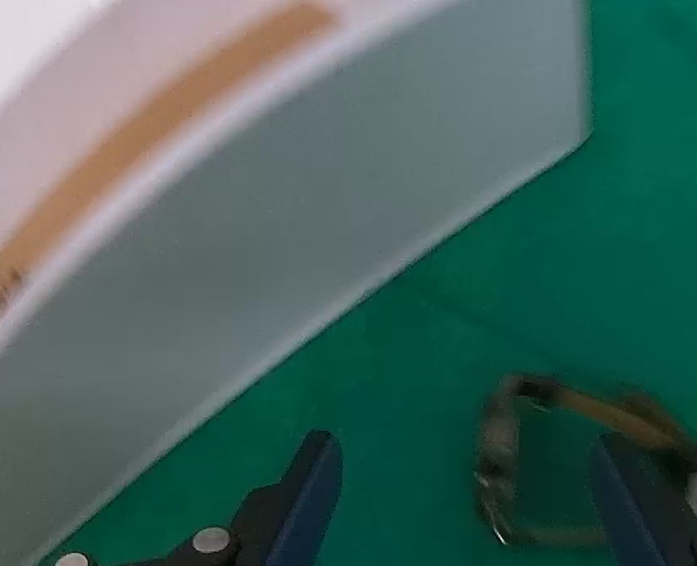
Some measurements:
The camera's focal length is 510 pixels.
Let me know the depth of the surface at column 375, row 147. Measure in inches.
6.0in from the camera.
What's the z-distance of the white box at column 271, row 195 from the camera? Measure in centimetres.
Estimated at 14.7cm.
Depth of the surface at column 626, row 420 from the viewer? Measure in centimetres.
13.1cm from the camera.
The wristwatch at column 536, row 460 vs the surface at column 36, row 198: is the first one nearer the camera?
Yes.
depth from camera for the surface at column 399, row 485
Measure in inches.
Its depth is about 6.1in.
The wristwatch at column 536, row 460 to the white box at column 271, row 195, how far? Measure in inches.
The distance is about 4.5in.
